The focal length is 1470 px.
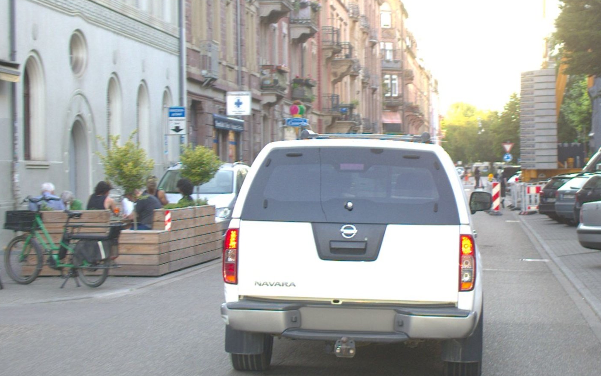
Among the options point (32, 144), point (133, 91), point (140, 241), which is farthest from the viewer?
point (133, 91)

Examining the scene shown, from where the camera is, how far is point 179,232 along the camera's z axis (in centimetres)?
2095

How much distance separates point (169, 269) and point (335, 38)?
196 feet

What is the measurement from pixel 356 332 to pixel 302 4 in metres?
49.7

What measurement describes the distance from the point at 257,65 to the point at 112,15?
19.5 meters

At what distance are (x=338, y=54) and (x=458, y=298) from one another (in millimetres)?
68934

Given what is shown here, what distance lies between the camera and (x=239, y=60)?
162 feet

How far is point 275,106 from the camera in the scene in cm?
5769

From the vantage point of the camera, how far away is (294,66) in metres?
57.3

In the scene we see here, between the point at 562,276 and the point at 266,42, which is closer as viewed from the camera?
the point at 562,276

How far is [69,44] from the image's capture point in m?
29.8

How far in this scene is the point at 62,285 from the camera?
1832 cm

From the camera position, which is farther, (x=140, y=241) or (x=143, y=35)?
(x=143, y=35)

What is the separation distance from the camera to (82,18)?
30.8 meters

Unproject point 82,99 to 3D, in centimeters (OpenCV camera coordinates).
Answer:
(-456, -185, 3077)

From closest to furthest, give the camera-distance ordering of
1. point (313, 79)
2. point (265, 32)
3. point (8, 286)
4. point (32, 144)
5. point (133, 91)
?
point (8, 286) → point (32, 144) → point (133, 91) → point (265, 32) → point (313, 79)

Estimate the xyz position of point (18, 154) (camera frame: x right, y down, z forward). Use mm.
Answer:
(-5098, -608, 26600)

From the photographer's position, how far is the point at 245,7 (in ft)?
168

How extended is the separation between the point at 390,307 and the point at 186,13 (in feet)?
106

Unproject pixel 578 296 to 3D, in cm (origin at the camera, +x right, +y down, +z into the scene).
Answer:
(338, 130, 1794)

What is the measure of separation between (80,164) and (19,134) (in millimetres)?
4024

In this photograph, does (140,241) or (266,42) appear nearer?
(140,241)

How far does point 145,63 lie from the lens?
36221mm
